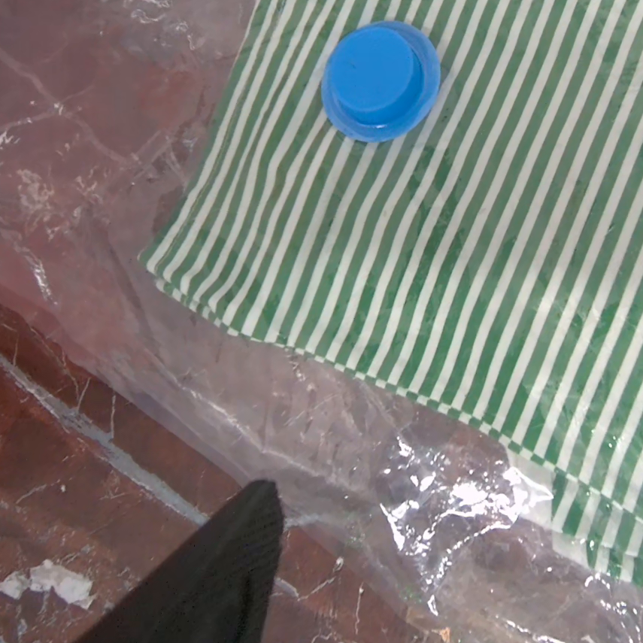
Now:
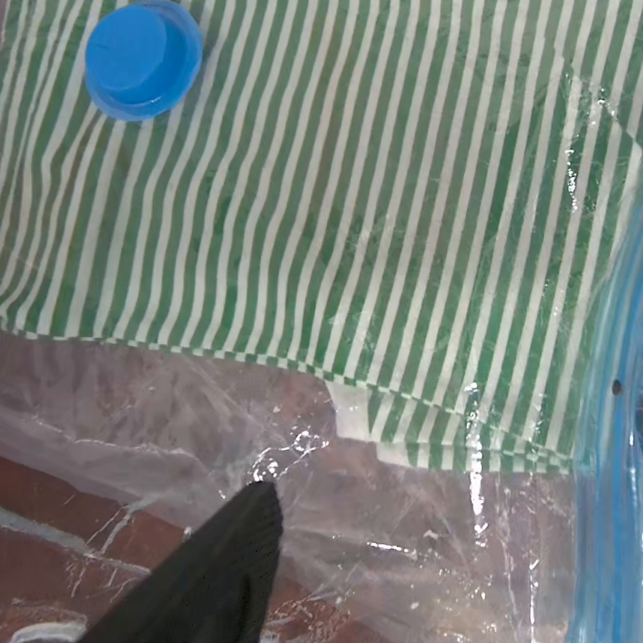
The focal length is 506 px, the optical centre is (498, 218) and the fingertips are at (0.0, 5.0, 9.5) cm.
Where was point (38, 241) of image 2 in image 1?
[252, 239]
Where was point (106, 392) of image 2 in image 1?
[285, 399]
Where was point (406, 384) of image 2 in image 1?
[597, 479]
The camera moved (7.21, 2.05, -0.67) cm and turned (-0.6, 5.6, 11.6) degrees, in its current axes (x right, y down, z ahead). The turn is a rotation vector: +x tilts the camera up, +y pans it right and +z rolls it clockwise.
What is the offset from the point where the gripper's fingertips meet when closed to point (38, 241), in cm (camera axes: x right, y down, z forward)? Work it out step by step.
In image 1: (252, 239)
Lens distortion: small
Without the rotation = (252, 239) rotated by (0.6, -5.6, -11.6) degrees = (198, 292)
Disparity in x = 198 - 38 = 160 px
Pixels from centre = 198 - 498 = -300 px
Depth = (focal length * move right - pixels from centre * move ahead) / disparity = (506 * 7.21 - (-300) * (-0.67)) / 160 = (3648.26 - 201) / 160 = 3447.26 / 160 = 21.5 cm
Right of the camera = (x - centre x) * depth / focal length = (38 - 498) * 21.5 / 506 = -19.5 cm
Down from the camera = (y - centre y) * depth / focal length = (241 - 218) * 21.5 / 506 = 1.0 cm
From the fingertips = (right, down, depth) - fingertips = (-19.5, 1.0, 21.5) - (0.0, 5.0, 9.5) = (-19.5, -4.0, 12.0) cm
Would closing now pinch that exact spot? no
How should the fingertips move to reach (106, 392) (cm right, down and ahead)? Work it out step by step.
In image 1: (285, 399)
Lens distortion: small
Without the rotation = (285, 399) rotated by (0.6, -5.6, -11.6) degrees = (268, 447)
Disparity in x = 268 - 106 = 162 px
Pixels from centre = 268 - 498 = -230 px
Depth = (focal length * move right - pixels from centre * move ahead) / disparity = (506 * 7.21 - (-230) * (-0.67)) / 162 = (3648.26 - 154.1) / 162 = 3494.16 / 162 = 21.6 cm
Right of the camera: about -16.8 cm
Down from the camera: about 7.0 cm
From the fingertips = (right, down, depth) - fingertips = (-16.8, 7.0, 21.6) - (0.0, 5.0, 9.5) = (-16.8, 2.0, 12.1) cm
Would closing now pinch that exact spot? no
